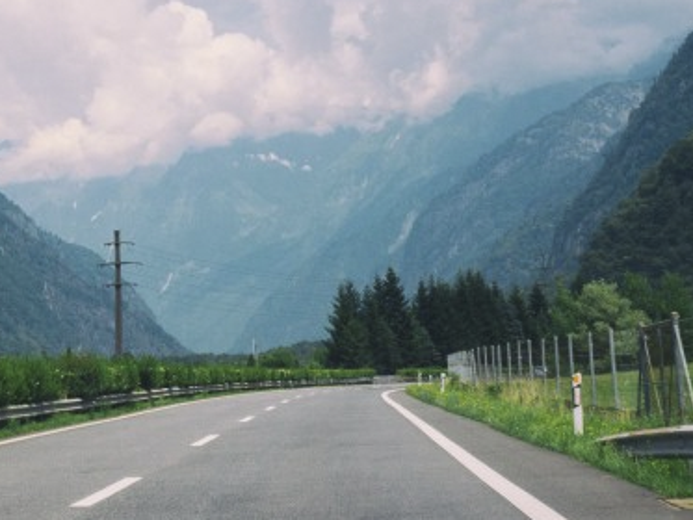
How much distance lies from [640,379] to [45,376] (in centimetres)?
1330

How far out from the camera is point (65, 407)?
25217mm

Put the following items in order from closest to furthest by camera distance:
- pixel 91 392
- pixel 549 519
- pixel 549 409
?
pixel 549 519 → pixel 549 409 → pixel 91 392

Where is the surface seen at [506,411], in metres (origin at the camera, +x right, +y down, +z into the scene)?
(2.98, 2.84, 21.07)

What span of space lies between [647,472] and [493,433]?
733 centimetres

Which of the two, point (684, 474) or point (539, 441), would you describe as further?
point (539, 441)

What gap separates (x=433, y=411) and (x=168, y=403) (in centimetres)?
1406

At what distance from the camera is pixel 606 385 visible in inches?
1949

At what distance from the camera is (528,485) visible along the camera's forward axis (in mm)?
9561

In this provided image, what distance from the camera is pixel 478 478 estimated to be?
10.2m

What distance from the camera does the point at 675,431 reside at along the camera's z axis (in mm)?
9753

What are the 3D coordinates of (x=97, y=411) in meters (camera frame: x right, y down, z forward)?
(-6.54, 3.98, 28.72)

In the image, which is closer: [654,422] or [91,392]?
[654,422]

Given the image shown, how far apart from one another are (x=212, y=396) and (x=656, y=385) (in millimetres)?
35711

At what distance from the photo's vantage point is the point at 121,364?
107 ft

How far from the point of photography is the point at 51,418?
2446 centimetres

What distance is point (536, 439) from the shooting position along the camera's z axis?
15.2 m

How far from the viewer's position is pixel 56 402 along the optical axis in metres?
24.6

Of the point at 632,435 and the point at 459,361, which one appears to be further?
the point at 459,361

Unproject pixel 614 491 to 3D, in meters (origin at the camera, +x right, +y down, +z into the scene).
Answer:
(2.17, 1.89, 9.21)

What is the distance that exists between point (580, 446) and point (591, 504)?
461 cm

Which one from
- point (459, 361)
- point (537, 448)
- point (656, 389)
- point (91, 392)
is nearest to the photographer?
point (537, 448)

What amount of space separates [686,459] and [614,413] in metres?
8.26
